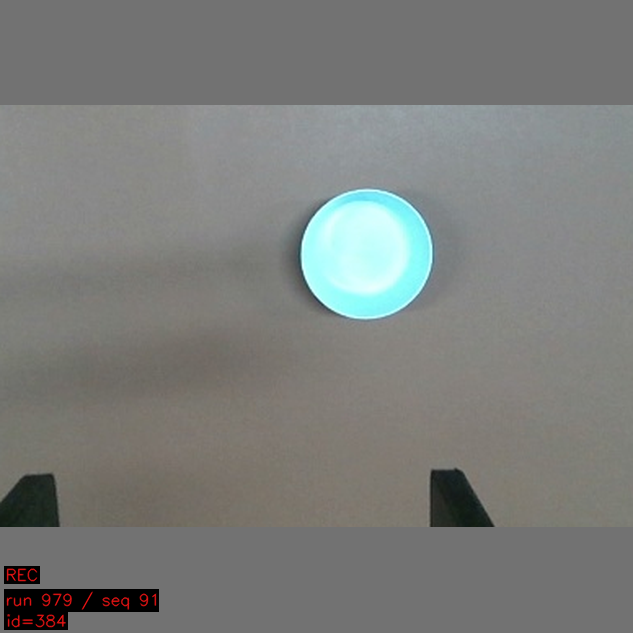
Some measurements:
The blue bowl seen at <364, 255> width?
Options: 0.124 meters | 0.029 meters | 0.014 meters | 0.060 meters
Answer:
0.124 meters
